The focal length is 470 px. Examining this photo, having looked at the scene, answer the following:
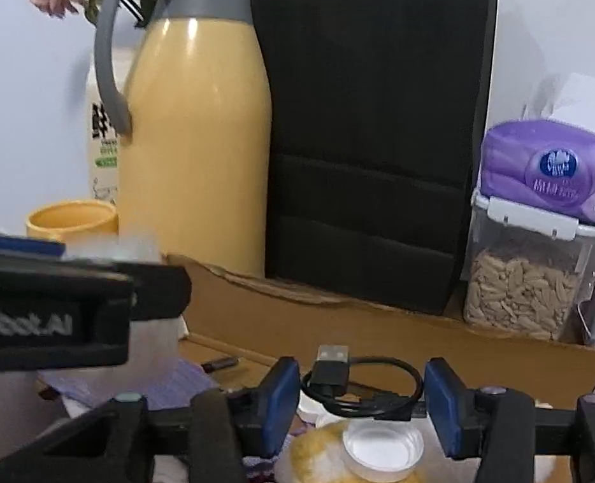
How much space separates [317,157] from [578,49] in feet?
0.988

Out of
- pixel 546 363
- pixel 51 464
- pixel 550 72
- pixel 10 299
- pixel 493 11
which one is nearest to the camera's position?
pixel 51 464

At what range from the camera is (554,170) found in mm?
333

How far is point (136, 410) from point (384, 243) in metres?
0.377

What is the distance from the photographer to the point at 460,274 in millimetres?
440

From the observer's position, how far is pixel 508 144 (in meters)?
0.359

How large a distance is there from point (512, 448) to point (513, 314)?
14.01 inches

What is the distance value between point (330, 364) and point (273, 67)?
386 millimetres

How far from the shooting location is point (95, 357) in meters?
0.099

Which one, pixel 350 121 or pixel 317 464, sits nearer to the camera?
pixel 317 464

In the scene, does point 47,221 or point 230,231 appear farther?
point 47,221

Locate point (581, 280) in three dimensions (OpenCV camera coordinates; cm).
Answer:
(24.4, 3.3, 35.6)

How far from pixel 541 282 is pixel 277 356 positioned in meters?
0.228

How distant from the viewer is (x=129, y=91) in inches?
13.88

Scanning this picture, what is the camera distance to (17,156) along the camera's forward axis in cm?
89.5

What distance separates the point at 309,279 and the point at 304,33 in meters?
0.253

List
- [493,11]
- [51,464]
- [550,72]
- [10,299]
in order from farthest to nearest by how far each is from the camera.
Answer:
[550,72], [493,11], [10,299], [51,464]

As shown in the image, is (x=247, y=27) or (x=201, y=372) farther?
(x=247, y=27)

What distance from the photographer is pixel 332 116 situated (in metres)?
0.447

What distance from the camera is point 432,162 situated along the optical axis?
405mm

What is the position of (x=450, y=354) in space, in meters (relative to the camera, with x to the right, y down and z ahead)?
(0.096, 0.072, 0.283)

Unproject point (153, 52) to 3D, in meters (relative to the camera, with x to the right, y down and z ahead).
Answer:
(-0.119, -0.150, 0.346)

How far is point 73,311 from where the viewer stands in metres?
0.097
